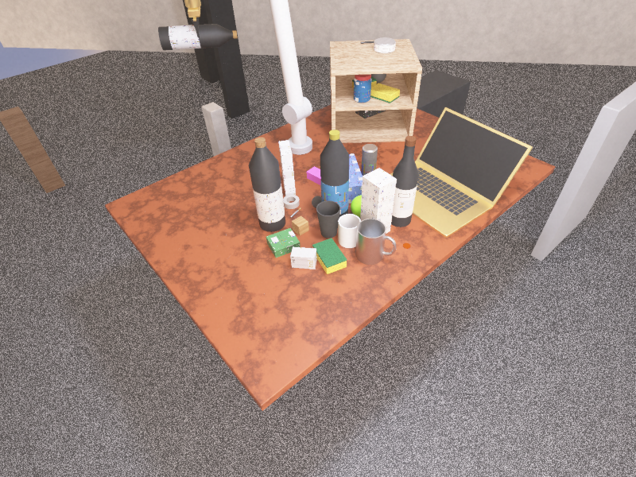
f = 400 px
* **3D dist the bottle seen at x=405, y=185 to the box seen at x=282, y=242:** 0.40 metres
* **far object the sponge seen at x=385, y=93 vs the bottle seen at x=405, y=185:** The sponge
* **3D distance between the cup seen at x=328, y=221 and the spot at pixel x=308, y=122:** 0.76 metres
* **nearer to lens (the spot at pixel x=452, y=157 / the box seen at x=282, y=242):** The box seen at x=282, y=242
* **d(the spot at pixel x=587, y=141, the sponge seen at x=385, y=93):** 0.87 metres
